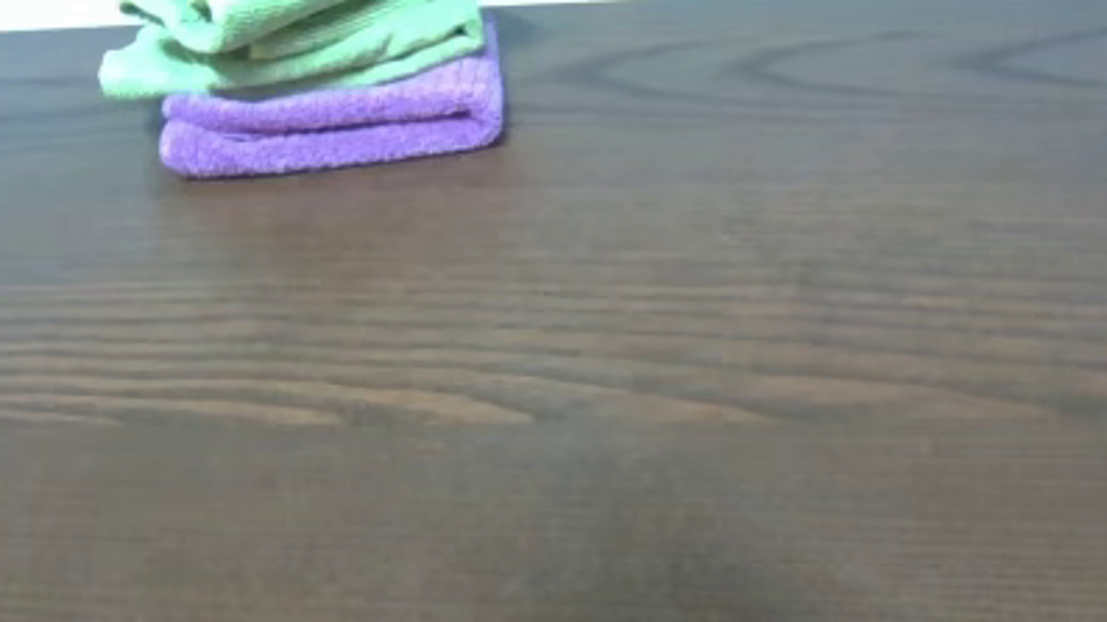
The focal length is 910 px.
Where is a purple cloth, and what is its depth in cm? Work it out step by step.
Position in the image: (428, 115)
Opposite edges: (162, 161), (501, 80)
Size in the image = √((501 − 162)² + (161 − 80)²) = 349 px
Actual size ≈ 15.5 cm
Depth = focal length × actual size ÷ size in the image = 910 × 15.5 ÷ 349 = 40.4 cm
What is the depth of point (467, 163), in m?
0.41
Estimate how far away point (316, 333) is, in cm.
32.6
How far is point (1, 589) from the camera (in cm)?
25.4
